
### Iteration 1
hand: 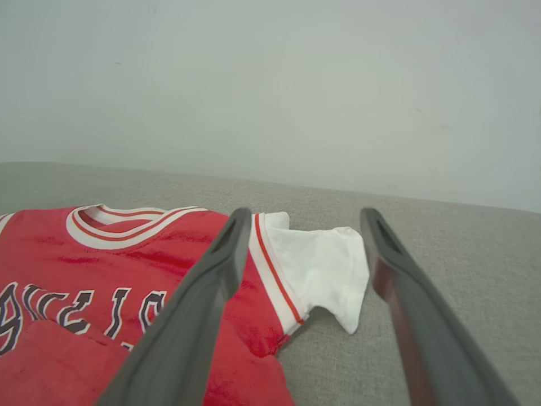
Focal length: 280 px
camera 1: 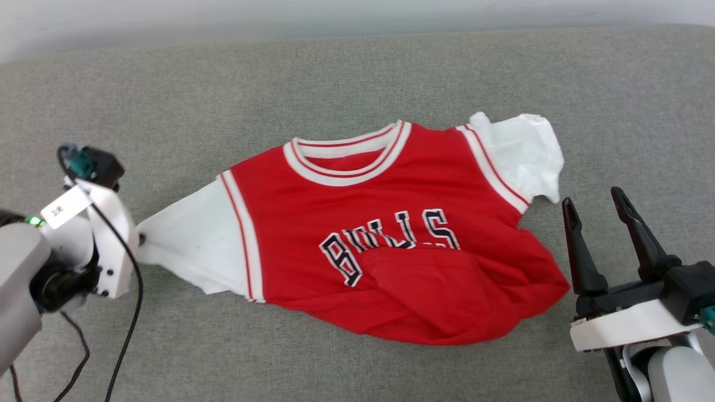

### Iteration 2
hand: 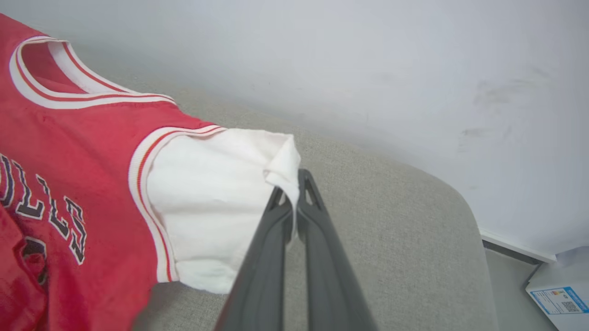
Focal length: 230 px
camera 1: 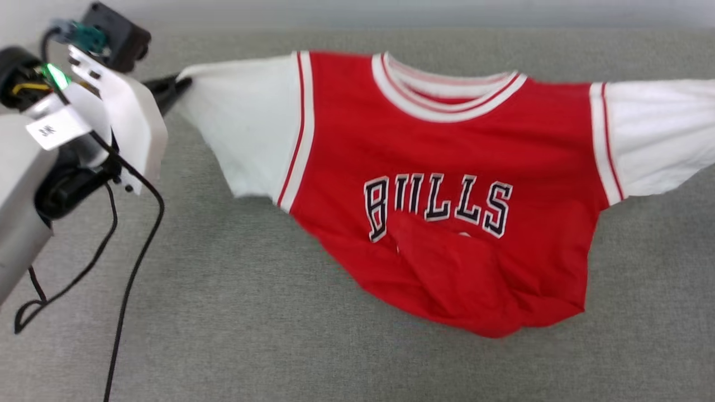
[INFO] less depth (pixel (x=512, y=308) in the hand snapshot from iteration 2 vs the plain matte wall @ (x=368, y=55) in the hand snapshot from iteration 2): The plain matte wall @ (x=368, y=55) in the hand snapshot from iteration 2
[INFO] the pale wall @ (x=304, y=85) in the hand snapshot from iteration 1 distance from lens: 49.8 centimeters
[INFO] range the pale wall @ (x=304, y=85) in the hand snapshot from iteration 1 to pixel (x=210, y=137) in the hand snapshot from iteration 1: 23.2 centimeters
